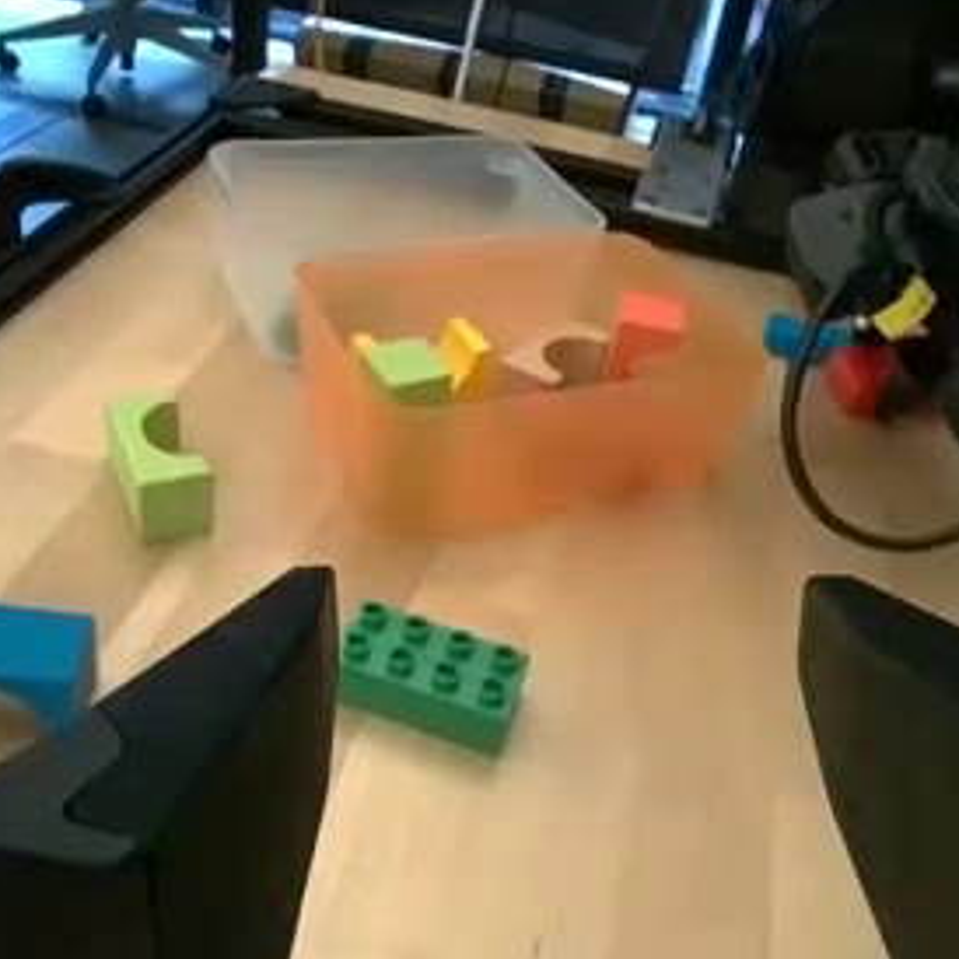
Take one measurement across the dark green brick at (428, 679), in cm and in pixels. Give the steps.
True size ≈ 3.5 cm
Endpoints: (413, 725), (445, 629)
Apparent size = √((445 - 413)² + (725 - 629)²) = 101 px
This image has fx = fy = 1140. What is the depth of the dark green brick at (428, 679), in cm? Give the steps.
Distance = focal length × true size / apparent size = 1140 × 3.5 / 101 = 39.5 cm
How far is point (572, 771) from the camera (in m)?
0.38
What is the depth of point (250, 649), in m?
0.08
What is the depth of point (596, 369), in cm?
56.2
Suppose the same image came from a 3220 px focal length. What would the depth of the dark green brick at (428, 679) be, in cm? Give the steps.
Distance = focal length × true size / apparent size = 3220 × 3.5 / 101 = 111.6 cm
